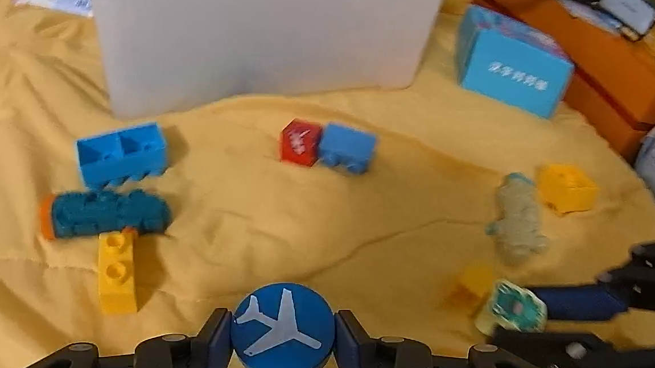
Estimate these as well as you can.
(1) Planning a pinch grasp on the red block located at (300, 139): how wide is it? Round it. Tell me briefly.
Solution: About 2 centimeters, judging by the image.
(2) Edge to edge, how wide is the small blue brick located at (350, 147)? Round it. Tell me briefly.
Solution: About 3 centimeters, judging by the image.
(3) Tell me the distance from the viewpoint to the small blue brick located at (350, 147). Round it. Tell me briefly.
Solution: That's 24 centimeters.
